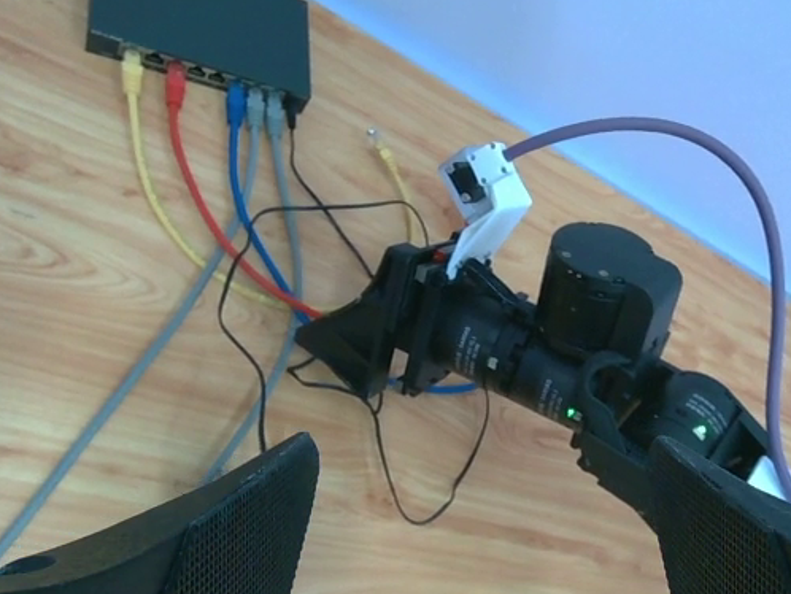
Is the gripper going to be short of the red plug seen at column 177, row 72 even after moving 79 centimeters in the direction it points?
no
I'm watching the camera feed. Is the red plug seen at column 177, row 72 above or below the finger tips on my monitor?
above
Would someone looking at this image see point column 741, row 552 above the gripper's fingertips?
no
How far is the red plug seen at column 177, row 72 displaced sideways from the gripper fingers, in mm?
228 millimeters to the left
